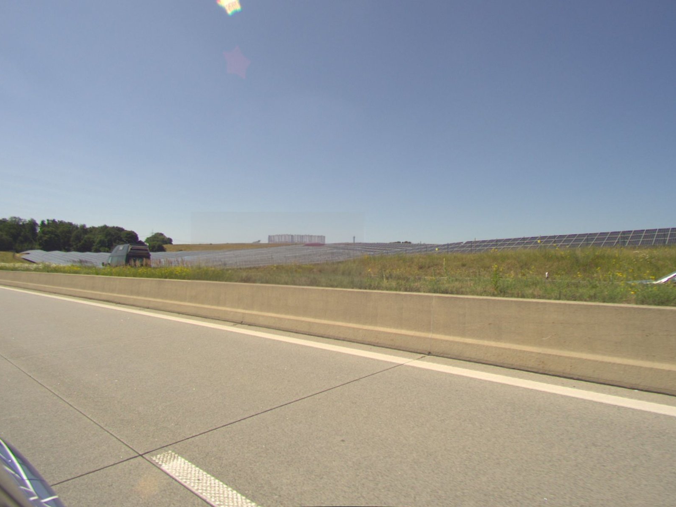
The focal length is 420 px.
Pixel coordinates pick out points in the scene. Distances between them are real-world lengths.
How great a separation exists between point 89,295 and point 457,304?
1562cm

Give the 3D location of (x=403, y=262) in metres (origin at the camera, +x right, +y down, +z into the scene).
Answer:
(5.89, 0.79, 37.35)

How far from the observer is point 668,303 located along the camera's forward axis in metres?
4.82

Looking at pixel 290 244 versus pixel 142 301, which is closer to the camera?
pixel 142 301

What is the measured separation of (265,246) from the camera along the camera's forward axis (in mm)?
31159

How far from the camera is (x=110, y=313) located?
1240 cm

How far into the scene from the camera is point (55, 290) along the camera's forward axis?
1993cm

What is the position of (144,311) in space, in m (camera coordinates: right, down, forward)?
(-5.66, 1.65, 12.52)

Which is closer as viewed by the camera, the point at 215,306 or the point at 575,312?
the point at 575,312

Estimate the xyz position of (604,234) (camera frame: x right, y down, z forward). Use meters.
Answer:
(29.15, -2.03, 45.25)

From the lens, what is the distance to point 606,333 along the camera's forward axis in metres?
4.88

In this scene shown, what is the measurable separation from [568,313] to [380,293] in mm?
2957

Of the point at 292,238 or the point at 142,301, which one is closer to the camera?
the point at 142,301

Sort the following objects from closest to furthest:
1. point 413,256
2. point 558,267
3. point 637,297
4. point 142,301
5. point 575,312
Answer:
point 575,312 → point 637,297 → point 142,301 → point 558,267 → point 413,256

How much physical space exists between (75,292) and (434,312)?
17.0 metres

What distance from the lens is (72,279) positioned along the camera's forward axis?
18665mm

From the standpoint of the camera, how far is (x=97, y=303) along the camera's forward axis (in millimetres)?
15480

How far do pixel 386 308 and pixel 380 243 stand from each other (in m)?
19.5

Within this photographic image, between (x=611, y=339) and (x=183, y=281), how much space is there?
1044 cm

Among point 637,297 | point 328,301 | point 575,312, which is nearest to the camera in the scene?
point 575,312

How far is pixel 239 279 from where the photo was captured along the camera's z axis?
1066cm

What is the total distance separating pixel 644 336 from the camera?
4.63m

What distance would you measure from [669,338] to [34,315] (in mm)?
14200
